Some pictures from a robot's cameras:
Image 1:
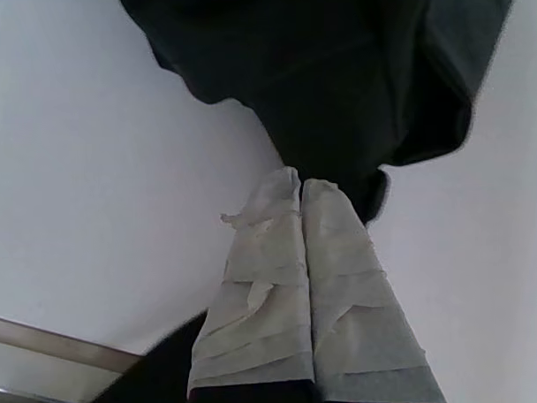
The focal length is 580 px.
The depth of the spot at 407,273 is 295 millimeters.
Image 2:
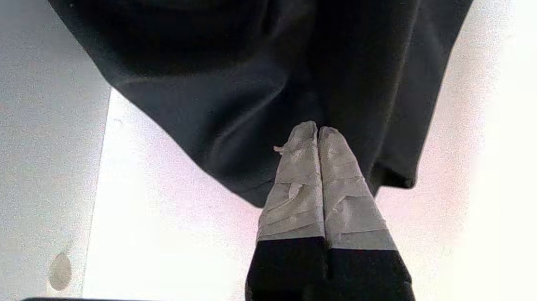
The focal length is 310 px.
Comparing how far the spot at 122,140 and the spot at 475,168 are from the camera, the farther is the spot at 475,168.
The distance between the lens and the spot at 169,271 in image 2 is 250 millimeters.
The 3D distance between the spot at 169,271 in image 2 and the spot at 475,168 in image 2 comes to 288 millimeters.
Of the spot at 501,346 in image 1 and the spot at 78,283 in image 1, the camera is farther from the spot at 501,346 in image 1.
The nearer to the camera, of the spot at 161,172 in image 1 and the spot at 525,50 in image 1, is the spot at 161,172 in image 1.
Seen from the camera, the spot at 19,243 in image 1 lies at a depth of 233 millimeters.
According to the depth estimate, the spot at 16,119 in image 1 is 241 millimeters from the camera.
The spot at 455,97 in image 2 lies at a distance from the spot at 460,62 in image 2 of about 33 millimeters.
